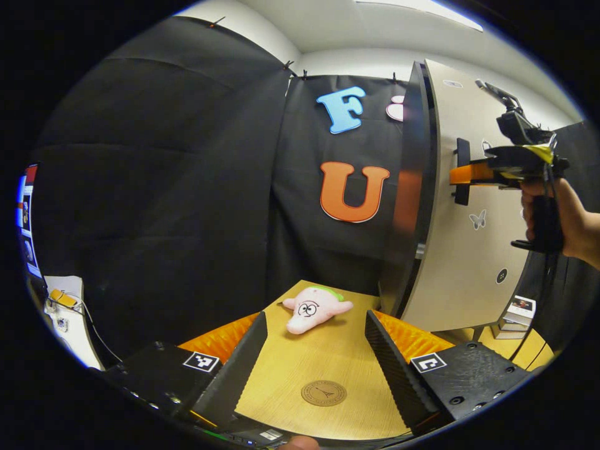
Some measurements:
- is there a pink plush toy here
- yes
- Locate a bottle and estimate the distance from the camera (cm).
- This photo doesn't show any bottle.
